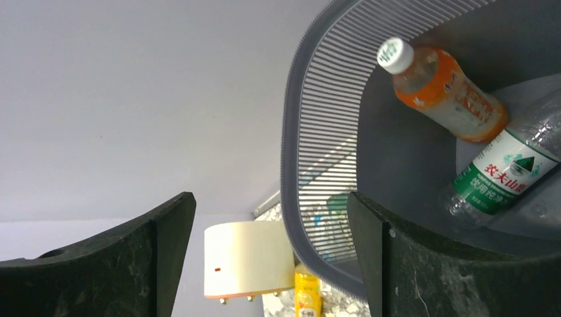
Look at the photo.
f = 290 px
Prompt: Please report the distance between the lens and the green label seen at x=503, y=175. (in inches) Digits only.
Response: 12.8

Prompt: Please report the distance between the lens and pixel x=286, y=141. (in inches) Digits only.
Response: 12.3

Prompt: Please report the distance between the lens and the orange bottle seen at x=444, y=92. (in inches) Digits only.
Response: 11.7

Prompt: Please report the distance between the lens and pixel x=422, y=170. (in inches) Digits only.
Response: 15.9

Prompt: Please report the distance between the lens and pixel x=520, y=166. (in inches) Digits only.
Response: 12.4

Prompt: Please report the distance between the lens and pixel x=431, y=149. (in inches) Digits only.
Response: 16.4

